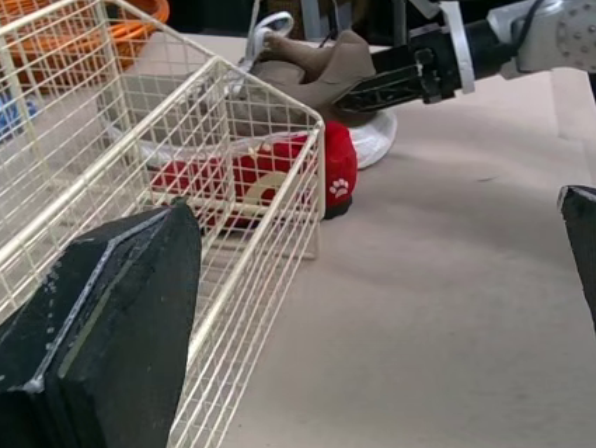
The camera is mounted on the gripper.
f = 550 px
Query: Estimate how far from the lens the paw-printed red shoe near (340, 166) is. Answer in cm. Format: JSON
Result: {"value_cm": 41.1}
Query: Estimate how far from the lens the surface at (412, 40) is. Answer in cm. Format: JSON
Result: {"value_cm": 40.5}
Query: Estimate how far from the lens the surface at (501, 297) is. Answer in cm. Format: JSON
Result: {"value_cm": 35.3}
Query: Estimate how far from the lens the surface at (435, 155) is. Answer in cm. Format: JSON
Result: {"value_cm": 49.1}
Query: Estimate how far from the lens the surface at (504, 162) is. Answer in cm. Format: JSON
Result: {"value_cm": 47.3}
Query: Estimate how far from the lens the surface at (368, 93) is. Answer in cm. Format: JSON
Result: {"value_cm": 42.7}
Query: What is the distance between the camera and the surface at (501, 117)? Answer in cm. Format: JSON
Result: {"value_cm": 53.7}
